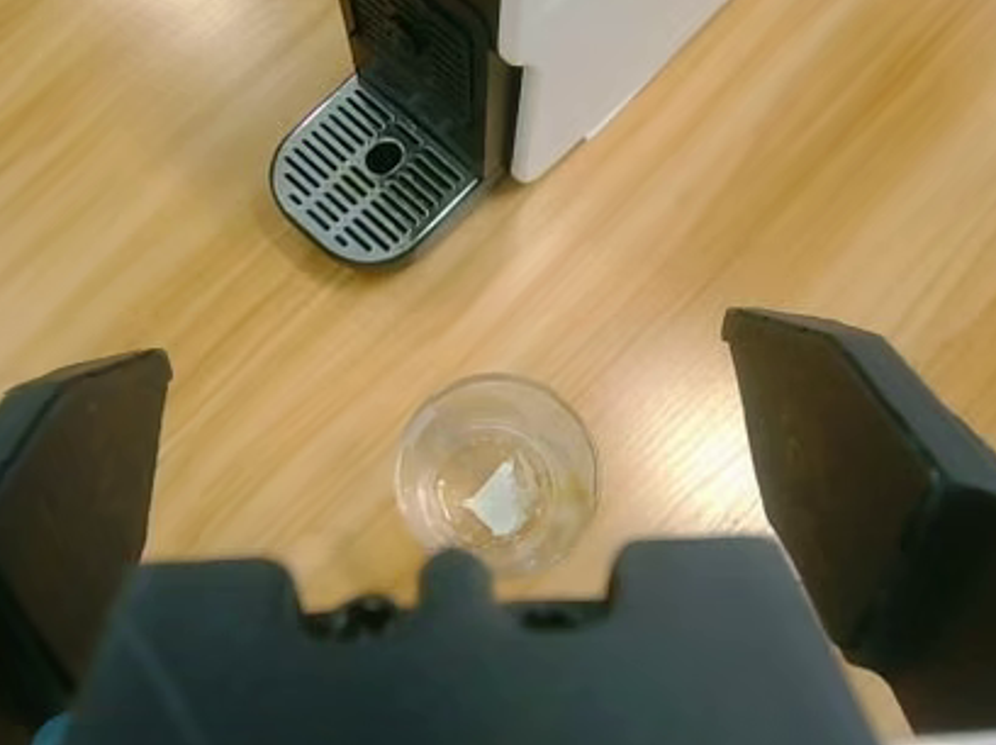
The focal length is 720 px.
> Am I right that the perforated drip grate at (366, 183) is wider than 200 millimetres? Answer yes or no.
no
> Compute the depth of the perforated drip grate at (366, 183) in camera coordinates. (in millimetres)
340
